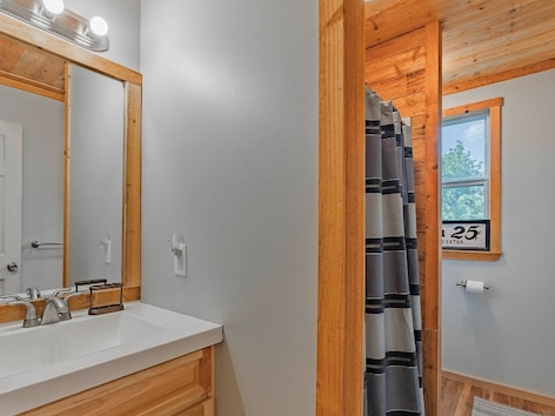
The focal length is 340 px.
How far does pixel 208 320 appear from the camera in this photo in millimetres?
1319

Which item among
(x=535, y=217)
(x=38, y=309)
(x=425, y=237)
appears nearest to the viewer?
(x=38, y=309)

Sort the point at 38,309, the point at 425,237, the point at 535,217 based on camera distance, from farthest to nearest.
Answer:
the point at 535,217
the point at 425,237
the point at 38,309

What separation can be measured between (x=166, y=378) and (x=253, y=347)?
301mm

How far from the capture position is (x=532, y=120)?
2.76 m

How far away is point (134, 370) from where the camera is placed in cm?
100

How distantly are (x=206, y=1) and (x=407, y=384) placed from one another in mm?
1918

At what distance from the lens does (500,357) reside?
286 cm

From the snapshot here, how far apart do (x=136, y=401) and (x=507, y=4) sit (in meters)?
2.59

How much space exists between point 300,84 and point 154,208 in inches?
34.9

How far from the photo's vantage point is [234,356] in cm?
124

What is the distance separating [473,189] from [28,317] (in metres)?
3.18

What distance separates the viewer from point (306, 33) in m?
1.07

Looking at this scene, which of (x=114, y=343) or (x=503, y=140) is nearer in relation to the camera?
(x=114, y=343)

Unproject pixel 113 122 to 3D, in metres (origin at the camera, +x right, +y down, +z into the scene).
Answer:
(-0.80, -0.41, 1.58)

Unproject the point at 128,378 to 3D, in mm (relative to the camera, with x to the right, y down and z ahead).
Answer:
(-444, 506, 992)

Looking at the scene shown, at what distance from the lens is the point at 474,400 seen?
2.73 m

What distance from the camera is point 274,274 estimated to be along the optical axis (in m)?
1.14

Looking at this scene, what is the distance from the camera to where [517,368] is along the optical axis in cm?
280

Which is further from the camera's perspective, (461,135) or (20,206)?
(461,135)

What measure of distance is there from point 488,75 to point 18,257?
3419 mm

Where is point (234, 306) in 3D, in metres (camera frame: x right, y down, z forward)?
(-0.16, 0.35, 1.24)

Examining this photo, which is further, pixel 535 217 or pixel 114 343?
pixel 535 217
